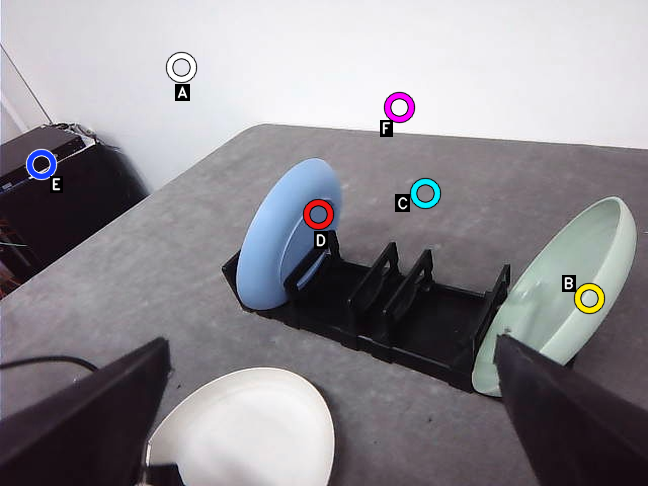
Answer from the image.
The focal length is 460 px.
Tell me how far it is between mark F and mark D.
0.435 metres
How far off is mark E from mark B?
1.720 metres
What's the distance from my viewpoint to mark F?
0.884 metres
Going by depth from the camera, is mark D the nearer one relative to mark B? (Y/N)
N
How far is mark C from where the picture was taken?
0.734 metres
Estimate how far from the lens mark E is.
1.548 metres
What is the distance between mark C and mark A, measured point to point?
0.808 metres
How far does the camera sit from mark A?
1.199 metres
